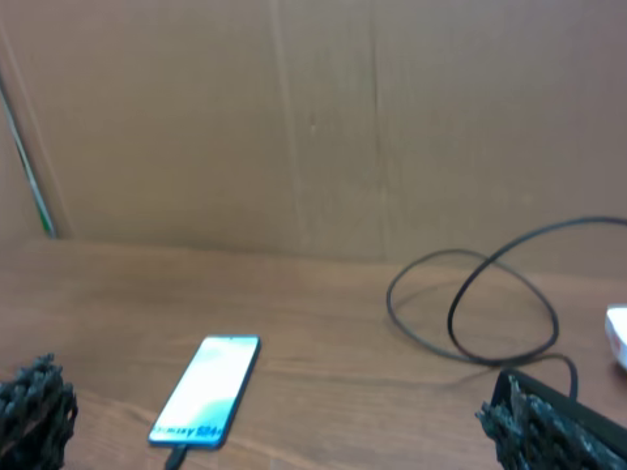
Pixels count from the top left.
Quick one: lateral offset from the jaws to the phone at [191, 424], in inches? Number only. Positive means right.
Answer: -3.7
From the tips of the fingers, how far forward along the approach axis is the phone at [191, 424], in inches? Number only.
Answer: 8.6
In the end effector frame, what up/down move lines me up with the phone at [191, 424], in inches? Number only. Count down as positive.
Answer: +10.3
